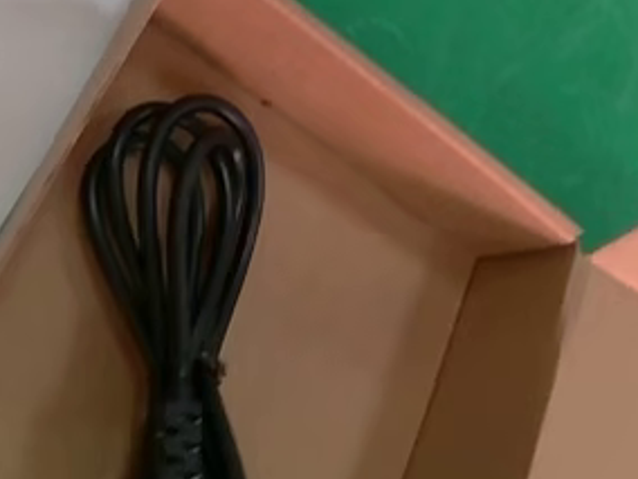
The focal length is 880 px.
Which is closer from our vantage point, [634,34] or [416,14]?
[416,14]

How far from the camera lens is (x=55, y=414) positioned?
0.263 meters

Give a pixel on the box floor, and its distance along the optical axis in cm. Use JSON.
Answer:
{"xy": [347, 340], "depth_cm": 32.7}

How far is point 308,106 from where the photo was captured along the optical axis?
0.993 ft

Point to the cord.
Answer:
(178, 403)

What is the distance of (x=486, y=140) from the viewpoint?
38.2cm

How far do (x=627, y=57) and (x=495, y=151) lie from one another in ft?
0.373

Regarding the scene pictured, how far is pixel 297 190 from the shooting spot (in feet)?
1.042

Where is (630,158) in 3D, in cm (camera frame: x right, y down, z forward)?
(15.3, -4.0, 44.0)

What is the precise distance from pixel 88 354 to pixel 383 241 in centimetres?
12.3

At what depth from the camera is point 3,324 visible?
256 millimetres

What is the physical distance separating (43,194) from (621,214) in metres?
0.288

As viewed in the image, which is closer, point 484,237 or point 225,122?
point 225,122

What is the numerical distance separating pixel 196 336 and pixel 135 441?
0.041 m

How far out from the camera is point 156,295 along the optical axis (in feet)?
0.878

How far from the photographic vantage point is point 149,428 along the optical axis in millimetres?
265

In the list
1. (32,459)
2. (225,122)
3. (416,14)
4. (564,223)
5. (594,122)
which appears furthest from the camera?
(594,122)

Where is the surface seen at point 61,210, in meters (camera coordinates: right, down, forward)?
(-0.080, -0.009, 0.269)

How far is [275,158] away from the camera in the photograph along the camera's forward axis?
12.30 inches
